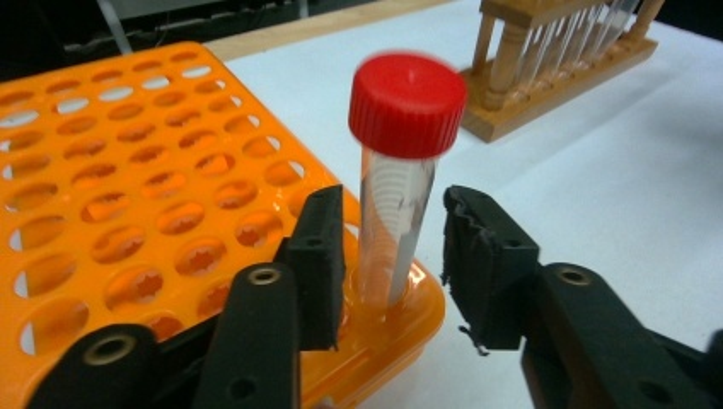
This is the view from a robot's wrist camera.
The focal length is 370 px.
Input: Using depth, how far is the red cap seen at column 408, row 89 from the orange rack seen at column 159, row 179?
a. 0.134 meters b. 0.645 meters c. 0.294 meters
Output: a
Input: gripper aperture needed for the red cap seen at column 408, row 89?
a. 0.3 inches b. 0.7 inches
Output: b
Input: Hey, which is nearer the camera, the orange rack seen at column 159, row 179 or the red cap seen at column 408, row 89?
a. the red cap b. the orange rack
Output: a
